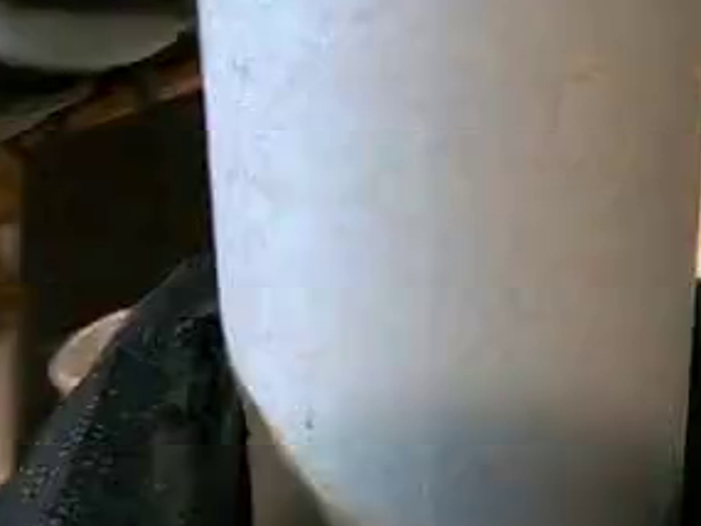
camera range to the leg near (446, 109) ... 66 millimetres
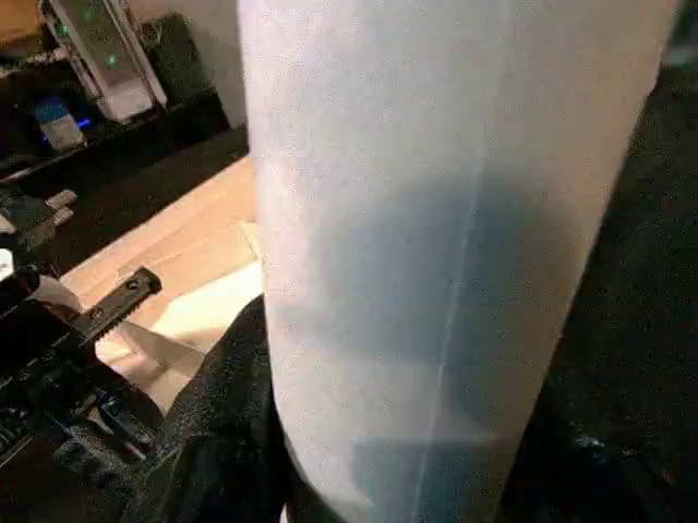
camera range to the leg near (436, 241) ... 45 millimetres
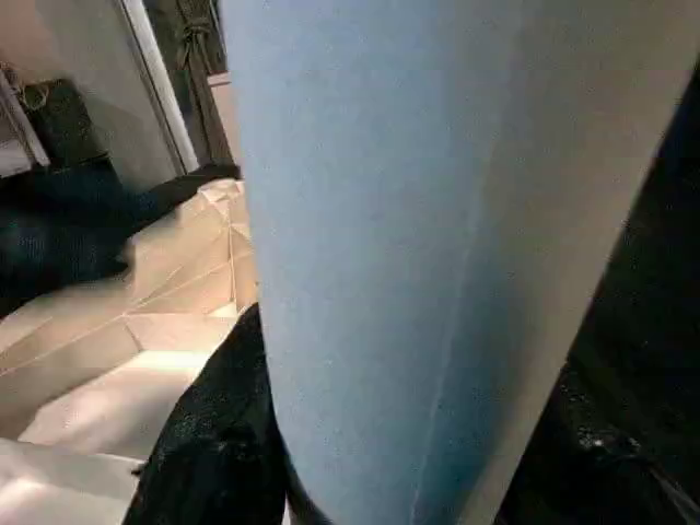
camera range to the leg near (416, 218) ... 43 millimetres
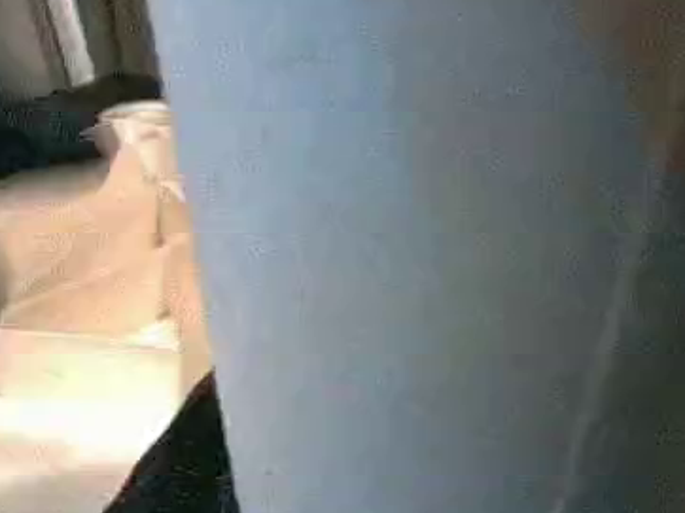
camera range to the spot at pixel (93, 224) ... 474 millimetres
